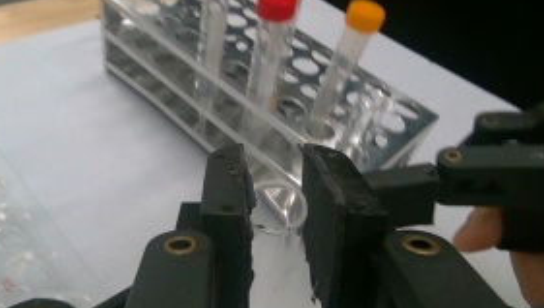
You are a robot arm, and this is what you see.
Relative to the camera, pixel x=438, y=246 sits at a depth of 74 millimetres.
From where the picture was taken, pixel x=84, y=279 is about 156 millimetres away.
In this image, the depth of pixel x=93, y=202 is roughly 262 millimetres.
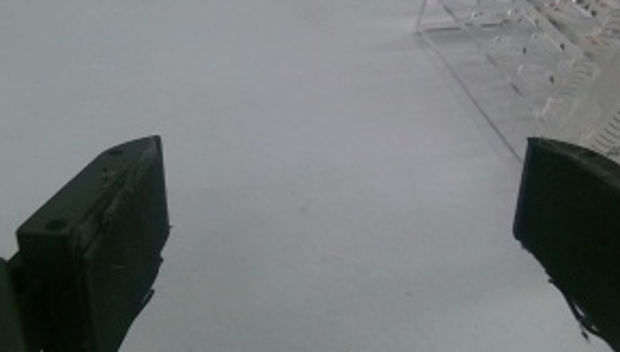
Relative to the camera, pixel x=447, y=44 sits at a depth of 296 millimetres.
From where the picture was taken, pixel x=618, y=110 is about 174 millimetres away.
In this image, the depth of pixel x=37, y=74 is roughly 241 millimetres.
